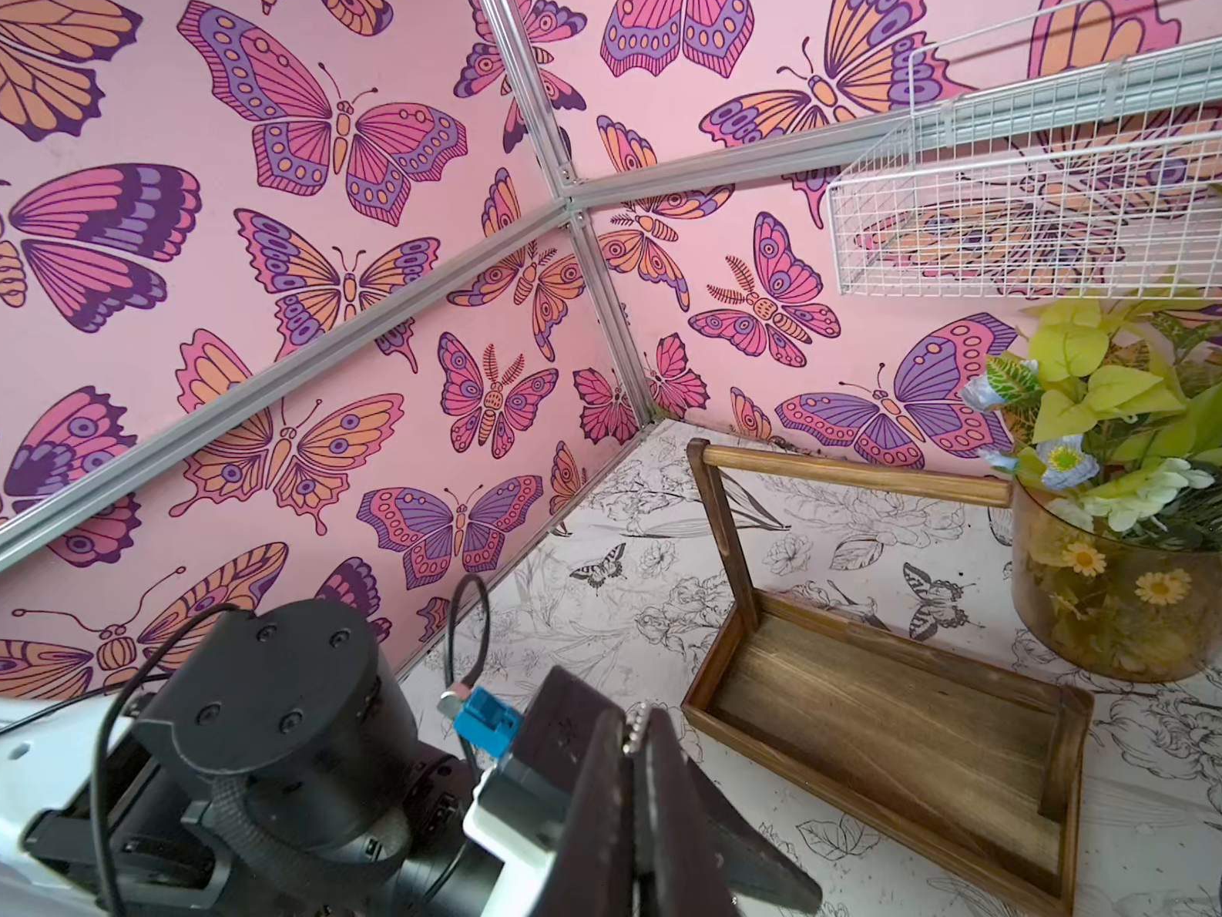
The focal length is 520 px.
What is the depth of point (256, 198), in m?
0.58
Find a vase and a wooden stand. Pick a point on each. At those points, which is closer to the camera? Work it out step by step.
Vase: pixel (1134, 610), depth ≈ 39.0 cm
Wooden stand: pixel (939, 745), depth ≈ 44.9 cm
Comparison: 39.0 < 44.9
Closer: vase
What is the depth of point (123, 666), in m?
0.57
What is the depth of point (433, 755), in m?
0.23
